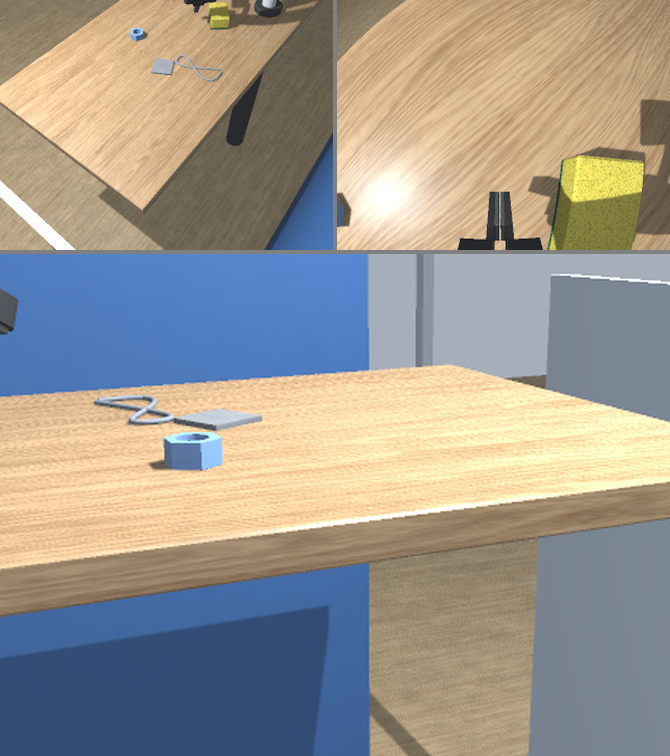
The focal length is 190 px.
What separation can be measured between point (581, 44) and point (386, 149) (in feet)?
0.741

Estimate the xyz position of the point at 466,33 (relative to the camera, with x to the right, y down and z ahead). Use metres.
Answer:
(-0.040, -0.098, 0.183)

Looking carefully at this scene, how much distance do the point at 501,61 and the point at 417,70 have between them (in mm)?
87

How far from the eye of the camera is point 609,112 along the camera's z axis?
157 millimetres

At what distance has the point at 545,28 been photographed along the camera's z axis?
0.599 ft

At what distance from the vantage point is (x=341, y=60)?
18.8cm

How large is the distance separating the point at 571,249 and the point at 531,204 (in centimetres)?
5.2

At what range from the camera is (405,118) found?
0.530 feet

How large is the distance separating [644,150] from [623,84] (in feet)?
0.230

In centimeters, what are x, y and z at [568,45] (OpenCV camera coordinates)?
(6.8, -8.3, 17.7)

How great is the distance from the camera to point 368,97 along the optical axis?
16.9 centimetres

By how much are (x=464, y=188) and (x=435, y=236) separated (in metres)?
0.053

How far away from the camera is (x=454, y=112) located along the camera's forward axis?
161 mm

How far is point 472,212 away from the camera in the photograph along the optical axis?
0.460 ft

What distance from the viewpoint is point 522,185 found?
0.475 feet

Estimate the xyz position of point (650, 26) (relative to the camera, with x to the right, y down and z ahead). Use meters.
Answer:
(0.216, -0.144, 0.188)

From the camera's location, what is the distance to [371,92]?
17.1 cm
